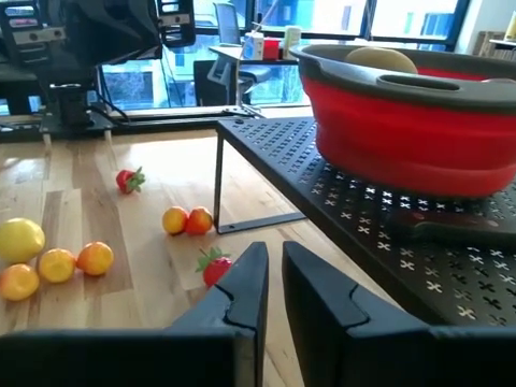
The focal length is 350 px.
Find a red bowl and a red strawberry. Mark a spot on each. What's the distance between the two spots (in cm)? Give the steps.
Red bowl: pixel (423, 133), depth ≈ 18.4 cm
Red strawberry: pixel (130, 178), depth ≈ 49.8 cm
Offset in the image plane ≈ 26.0 cm
Depth offset = 49.8 − 18.4 = 31.4 cm
Total distance = √(offset in the image plane² + depth offset²) = √(26.0² + 31.4²) = 40.8 cm
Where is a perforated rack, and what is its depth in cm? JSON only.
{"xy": [474, 285], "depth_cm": 15.4}
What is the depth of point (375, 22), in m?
3.890
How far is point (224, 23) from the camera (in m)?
3.227
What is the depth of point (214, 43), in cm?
342.7
